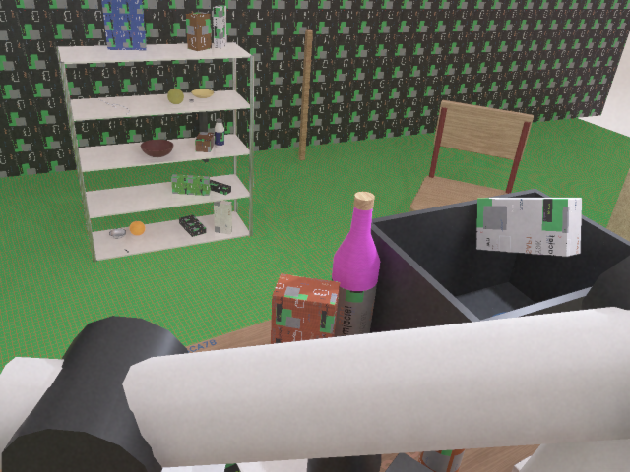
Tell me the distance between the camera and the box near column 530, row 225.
approx. 93.5 centimeters

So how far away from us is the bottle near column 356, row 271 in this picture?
approx. 85.8 centimeters

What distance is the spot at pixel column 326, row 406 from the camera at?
approx. 33.4 centimeters

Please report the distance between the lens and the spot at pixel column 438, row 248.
approx. 103.5 centimeters

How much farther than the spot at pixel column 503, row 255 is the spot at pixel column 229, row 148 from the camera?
approx. 171.3 centimeters

